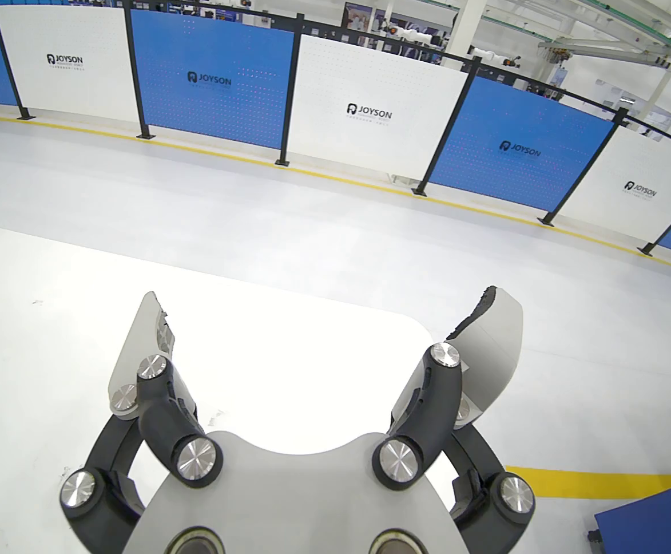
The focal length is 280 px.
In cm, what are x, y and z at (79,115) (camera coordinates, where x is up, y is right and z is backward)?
(158.7, -251.7, -237.0)

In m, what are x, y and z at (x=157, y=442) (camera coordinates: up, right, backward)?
(-0.041, -0.044, -0.064)

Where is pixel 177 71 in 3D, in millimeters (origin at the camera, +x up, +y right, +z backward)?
(1725, -1330, -2118)

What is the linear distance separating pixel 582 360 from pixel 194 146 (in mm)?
3321

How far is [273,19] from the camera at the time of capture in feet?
6.418

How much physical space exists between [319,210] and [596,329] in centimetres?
205.4

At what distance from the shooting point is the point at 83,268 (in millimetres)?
425

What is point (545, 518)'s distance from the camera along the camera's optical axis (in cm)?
96.9

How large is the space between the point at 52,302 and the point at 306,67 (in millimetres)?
2457

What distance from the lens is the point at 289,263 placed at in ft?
5.306

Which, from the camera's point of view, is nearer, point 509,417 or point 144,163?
point 509,417

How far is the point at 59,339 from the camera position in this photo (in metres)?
0.334

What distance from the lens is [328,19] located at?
3.694m

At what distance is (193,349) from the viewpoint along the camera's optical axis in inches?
14.67

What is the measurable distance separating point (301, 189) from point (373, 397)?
2.125m

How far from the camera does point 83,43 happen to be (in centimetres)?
194.1

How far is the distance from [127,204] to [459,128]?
2708mm

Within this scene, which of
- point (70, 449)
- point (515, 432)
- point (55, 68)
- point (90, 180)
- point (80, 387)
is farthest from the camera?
point (55, 68)

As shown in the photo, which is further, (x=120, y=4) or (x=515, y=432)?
(x=120, y=4)

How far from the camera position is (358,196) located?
240.9 cm

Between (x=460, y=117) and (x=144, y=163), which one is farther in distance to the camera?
(x=460, y=117)

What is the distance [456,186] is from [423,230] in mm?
936

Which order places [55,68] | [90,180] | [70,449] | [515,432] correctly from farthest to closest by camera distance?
[55,68]
[90,180]
[515,432]
[70,449]
